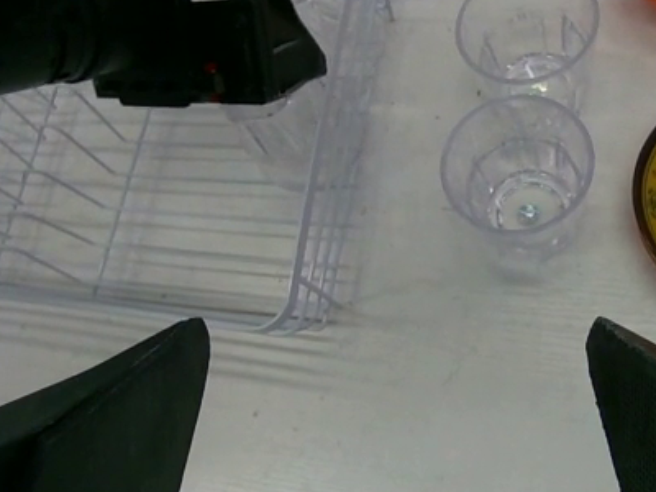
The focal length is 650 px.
sensor-to-rack near (x=107, y=209) distance (mm) = 557
distance from the rack near (x=107, y=209) to the spot at (x=123, y=341) (mm) = 116
the spot at (x=123, y=341) camera range (mm) = 513
the spot at (x=227, y=382) depth (from camera) (mm) = 469
